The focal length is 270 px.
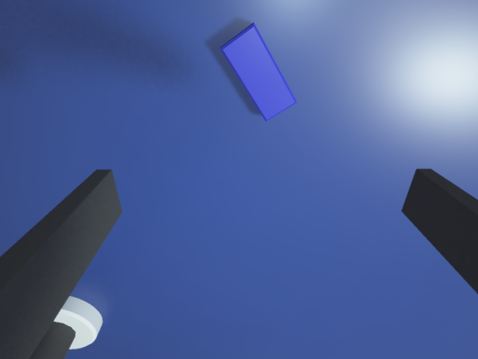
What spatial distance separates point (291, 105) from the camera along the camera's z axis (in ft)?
0.62

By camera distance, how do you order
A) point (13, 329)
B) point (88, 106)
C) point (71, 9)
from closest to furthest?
point (13, 329) → point (71, 9) → point (88, 106)

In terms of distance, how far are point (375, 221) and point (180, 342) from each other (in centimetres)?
31.2

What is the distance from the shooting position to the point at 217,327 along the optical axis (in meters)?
0.36

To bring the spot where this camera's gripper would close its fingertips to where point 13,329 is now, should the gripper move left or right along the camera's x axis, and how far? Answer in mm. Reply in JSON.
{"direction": "left", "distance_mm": 53}

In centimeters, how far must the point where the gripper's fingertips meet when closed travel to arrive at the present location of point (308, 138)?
13.3

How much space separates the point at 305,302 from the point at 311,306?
1.2 centimetres

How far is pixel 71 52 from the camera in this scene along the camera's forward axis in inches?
7.28

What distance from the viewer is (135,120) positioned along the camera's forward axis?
0.690 feet

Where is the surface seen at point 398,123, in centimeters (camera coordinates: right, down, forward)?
(12.5, -4.3, 21.1)

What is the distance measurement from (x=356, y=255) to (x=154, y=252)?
0.21 metres

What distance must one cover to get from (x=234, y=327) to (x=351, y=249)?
7.54 inches

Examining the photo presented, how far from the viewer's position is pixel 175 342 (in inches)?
15.07

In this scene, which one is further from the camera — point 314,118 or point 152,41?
point 314,118

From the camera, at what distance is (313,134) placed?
21.6 cm

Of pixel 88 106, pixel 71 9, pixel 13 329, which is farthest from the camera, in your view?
pixel 88 106

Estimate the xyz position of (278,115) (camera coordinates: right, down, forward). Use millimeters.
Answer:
(31, -49, 208)

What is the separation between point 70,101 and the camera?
20.3 cm

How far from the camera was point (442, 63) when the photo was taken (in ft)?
0.62

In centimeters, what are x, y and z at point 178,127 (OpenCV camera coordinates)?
(-4.8, -4.1, 21.3)

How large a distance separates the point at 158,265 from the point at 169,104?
0.595ft

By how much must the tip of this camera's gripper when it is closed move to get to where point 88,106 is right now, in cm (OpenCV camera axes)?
(-12.3, -5.9, 10.6)

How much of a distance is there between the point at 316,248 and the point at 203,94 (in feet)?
0.63

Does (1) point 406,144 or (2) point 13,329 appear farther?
(1) point 406,144

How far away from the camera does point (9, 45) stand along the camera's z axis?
0.18 m
